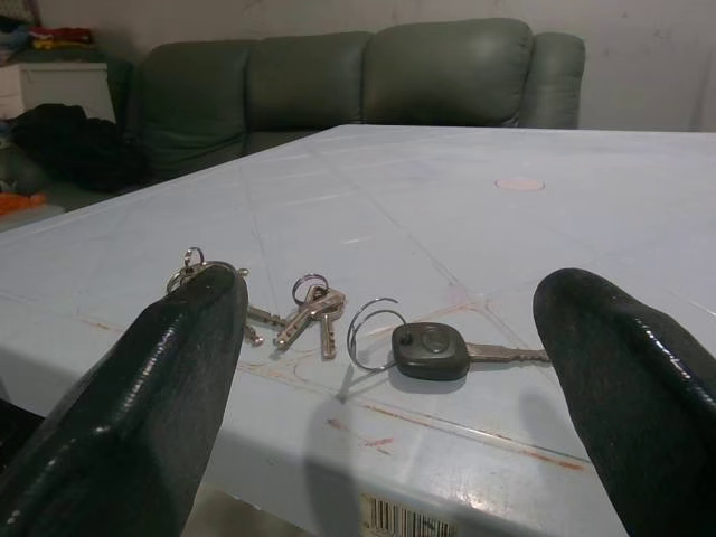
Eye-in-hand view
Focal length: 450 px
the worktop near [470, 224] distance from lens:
36 cm
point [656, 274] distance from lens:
27 cm
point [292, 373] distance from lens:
20 cm
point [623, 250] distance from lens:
30 cm
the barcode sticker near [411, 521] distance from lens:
15 cm
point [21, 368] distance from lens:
22 cm
